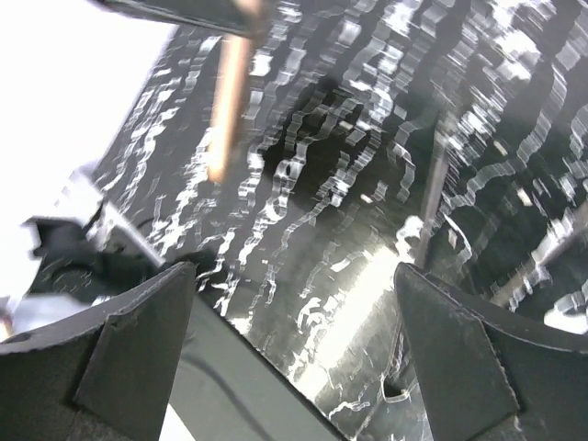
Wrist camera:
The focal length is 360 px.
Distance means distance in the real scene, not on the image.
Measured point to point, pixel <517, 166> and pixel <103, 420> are thirteen inches apart.
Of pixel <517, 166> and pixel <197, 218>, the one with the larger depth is pixel <197, 218>.
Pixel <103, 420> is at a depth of three inches.
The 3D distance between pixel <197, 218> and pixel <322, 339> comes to nine inches.
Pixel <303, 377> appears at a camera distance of fourteen inches.
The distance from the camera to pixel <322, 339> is fourteen inches.
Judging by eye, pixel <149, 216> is twenty-one inches from the camera.
